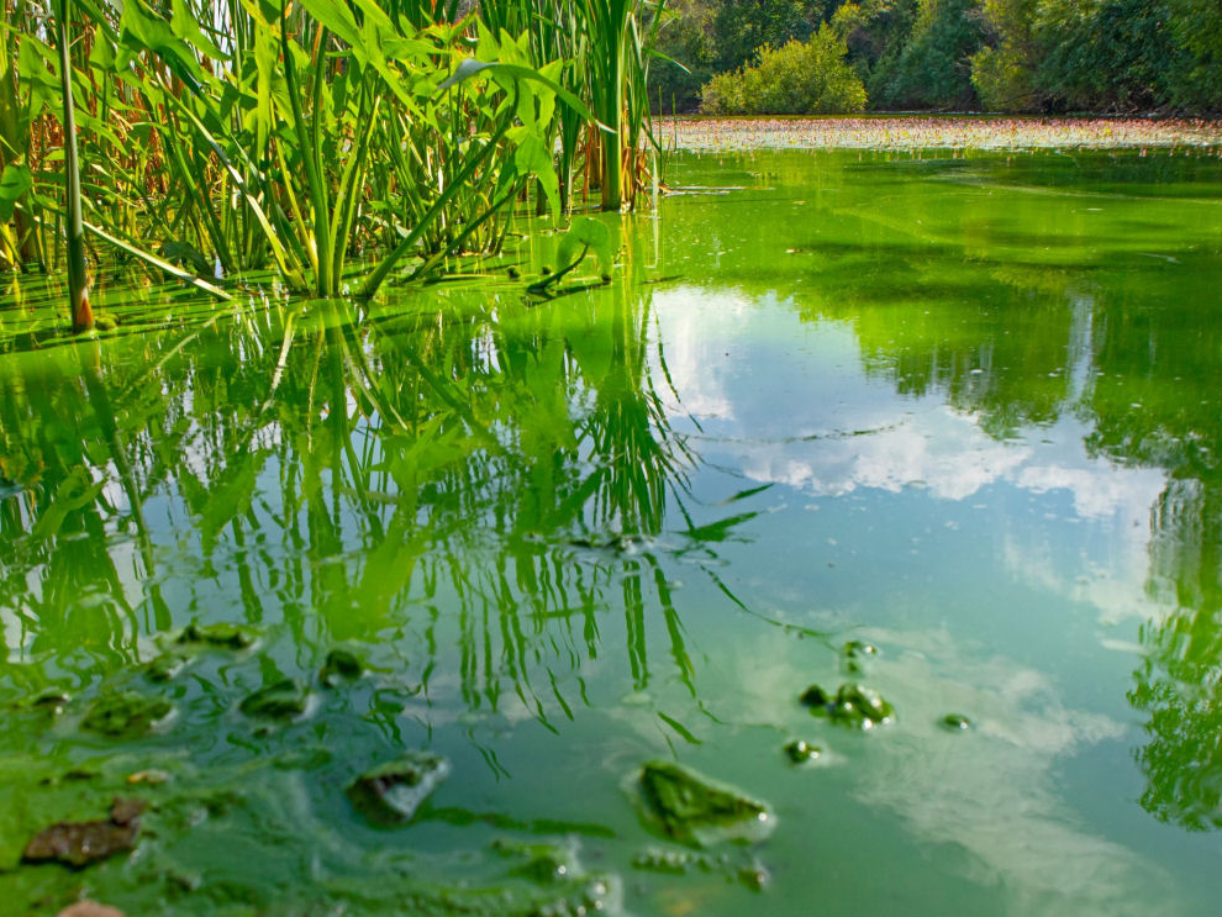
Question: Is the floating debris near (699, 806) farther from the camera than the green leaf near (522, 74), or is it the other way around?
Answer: Ranking the floating debris near (699, 806) and the green leaf near (522, 74) by depth, the farther comes out as the green leaf.

